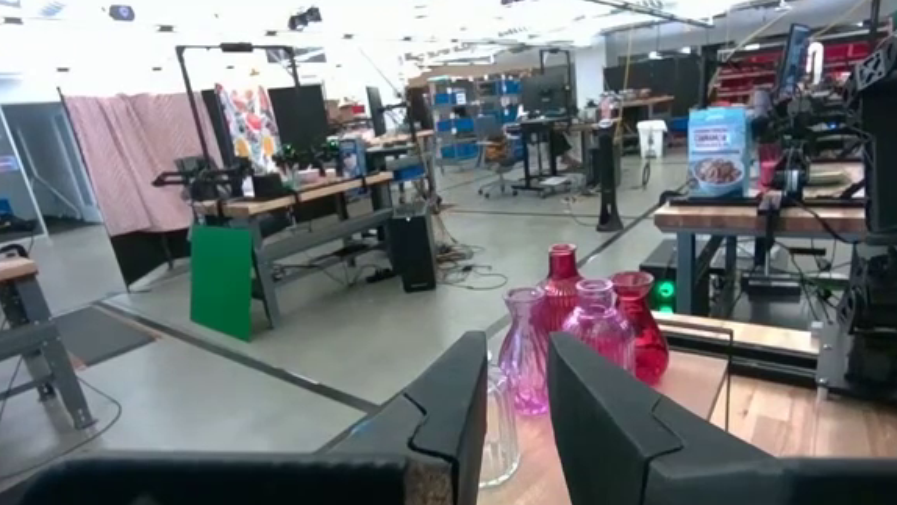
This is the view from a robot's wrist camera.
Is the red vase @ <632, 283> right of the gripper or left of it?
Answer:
right
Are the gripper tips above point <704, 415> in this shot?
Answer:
yes
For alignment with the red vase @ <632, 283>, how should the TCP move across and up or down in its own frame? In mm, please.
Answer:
132 millimetres right, 118 millimetres down
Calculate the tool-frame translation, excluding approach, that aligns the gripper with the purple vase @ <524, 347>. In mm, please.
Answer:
30 millimetres right, 160 millimetres down
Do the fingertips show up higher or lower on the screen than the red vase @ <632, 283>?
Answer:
lower
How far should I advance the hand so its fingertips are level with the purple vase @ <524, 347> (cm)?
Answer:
29.2 centimetres
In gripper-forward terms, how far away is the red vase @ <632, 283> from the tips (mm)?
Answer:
338 millimetres
